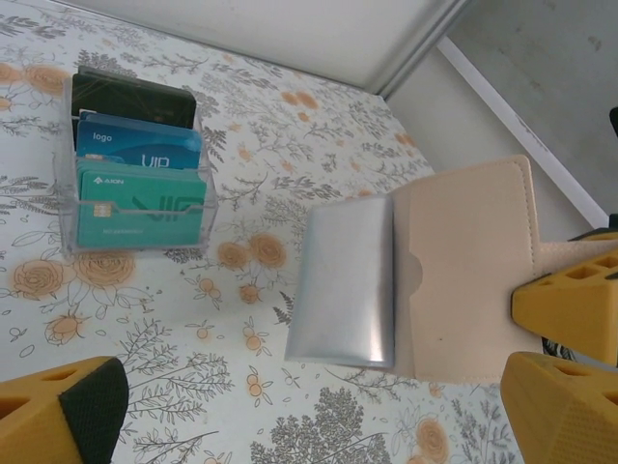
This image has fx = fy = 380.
### Measure the sideways offset of the blue credit card at pixel <106, 137> from the jaws.
About 0.146 m to the left, I think.

### I want to point straight at the blue credit card at pixel <106, 137>. In my camera view, up or down?
Up, in the image.

### Please report the distance between the lens and the blue credit card at pixel <106, 137>.
Approximately 0.269 m.

